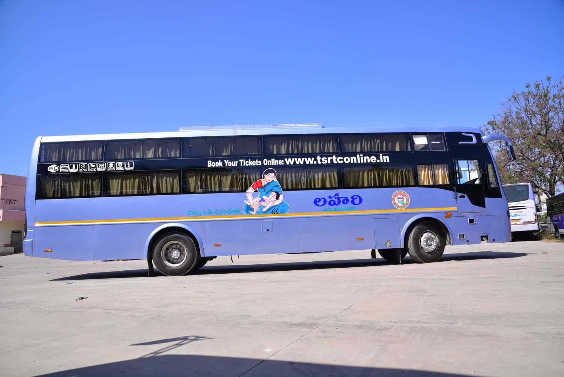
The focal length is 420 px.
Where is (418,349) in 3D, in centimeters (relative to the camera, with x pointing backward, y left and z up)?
(-406, -132, -155)

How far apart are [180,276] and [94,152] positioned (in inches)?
167

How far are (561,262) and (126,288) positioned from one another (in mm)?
10491

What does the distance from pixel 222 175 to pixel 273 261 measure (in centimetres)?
637

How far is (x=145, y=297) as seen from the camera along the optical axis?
310 inches

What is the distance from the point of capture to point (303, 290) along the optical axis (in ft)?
26.0

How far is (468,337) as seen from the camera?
14.4 feet

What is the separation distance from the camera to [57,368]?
389 centimetres

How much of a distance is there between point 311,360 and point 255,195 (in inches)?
328

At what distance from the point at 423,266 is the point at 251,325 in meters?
7.49

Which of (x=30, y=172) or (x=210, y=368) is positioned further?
(x=30, y=172)

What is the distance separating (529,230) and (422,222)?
13.2 m

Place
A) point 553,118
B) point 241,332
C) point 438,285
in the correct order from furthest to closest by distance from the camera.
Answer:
1. point 553,118
2. point 438,285
3. point 241,332

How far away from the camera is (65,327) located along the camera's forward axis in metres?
5.59

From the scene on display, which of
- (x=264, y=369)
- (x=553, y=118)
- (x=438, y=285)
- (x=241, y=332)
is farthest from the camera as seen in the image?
(x=553, y=118)

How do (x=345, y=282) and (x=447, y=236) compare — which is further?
(x=447, y=236)

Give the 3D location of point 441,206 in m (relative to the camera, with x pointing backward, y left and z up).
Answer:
(-12.35, -4.67, -0.52)

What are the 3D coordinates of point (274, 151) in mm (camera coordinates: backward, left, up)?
(-12188, 211, 1056)

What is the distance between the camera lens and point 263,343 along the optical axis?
176 inches

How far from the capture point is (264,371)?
362cm

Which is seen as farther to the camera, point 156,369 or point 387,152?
point 387,152

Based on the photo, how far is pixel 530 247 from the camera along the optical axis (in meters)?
17.1

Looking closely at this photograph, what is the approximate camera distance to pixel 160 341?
4730 mm
